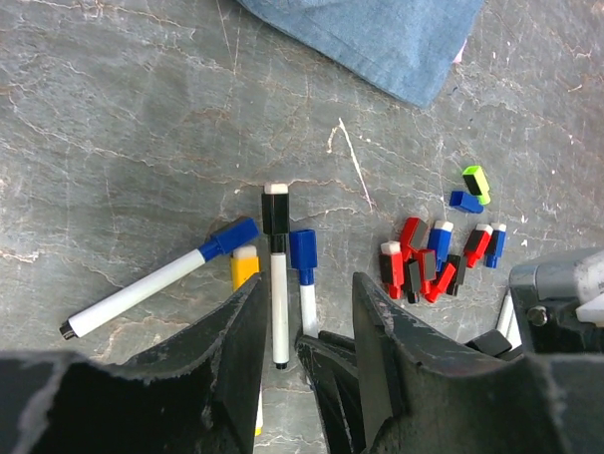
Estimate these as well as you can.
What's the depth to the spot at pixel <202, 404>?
6.1 cm.
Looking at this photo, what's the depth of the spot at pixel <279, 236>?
22.7 cm.
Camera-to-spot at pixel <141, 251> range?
19.7 cm.
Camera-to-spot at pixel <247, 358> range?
10.0 cm.
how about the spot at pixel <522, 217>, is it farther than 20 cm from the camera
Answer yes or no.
Yes.
